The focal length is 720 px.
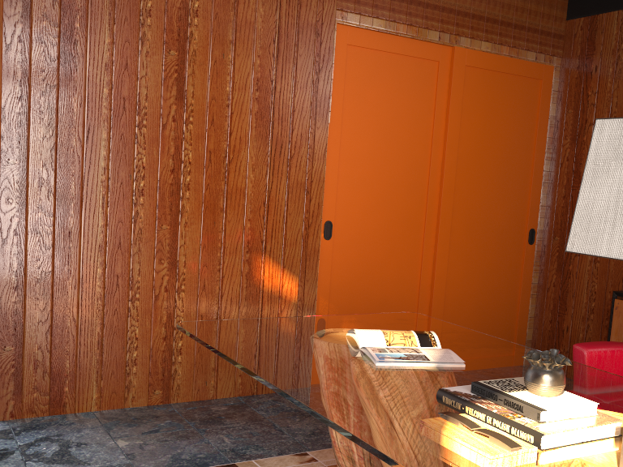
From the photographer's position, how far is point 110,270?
138 inches

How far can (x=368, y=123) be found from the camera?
4.20 m

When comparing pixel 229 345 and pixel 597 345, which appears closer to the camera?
pixel 229 345

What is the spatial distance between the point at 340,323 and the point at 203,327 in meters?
0.58

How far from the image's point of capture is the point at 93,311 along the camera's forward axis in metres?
3.47

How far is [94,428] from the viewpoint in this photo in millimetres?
3291

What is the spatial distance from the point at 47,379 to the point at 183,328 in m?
1.17

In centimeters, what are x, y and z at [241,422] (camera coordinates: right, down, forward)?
(-34, 92, 350)

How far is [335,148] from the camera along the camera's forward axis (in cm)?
409

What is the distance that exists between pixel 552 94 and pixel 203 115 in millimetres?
2505

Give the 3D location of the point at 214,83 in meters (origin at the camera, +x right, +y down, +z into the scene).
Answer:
(-0.49, -0.76, 3.66)

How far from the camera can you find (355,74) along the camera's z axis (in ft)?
13.5

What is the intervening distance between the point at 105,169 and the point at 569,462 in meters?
2.58

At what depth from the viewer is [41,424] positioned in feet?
10.8

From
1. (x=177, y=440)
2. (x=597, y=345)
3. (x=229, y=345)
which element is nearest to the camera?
(x=229, y=345)

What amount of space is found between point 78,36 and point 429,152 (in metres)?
2.14

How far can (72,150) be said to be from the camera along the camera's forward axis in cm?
336

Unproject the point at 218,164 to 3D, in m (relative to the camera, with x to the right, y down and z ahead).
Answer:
(-0.48, -0.35, 3.72)

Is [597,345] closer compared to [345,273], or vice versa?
[597,345]

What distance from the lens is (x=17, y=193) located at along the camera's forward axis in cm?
326

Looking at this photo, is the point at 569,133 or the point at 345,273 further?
the point at 569,133

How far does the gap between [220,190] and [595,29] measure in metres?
2.68

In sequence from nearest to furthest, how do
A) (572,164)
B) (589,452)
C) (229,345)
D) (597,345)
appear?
(589,452) < (229,345) < (597,345) < (572,164)
